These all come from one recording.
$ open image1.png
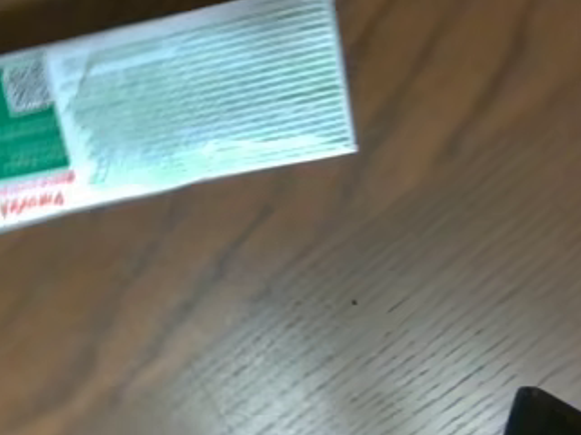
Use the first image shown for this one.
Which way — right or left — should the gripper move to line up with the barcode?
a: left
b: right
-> a
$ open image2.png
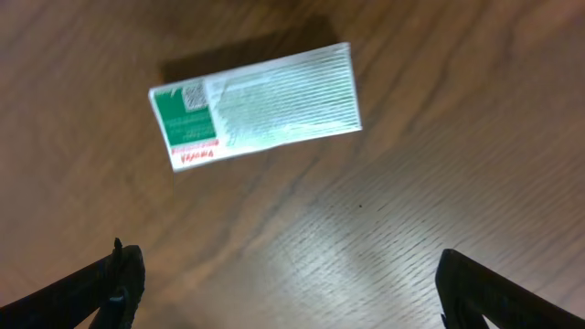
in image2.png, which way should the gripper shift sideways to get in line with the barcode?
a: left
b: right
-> a
